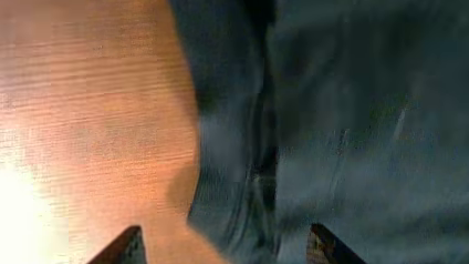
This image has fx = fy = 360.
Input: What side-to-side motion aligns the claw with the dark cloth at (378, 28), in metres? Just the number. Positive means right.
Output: 0.053
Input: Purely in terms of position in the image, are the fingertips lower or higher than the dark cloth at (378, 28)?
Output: lower
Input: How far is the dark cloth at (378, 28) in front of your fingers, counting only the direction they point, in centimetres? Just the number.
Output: 5.4
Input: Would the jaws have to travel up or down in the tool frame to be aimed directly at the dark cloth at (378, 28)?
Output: up
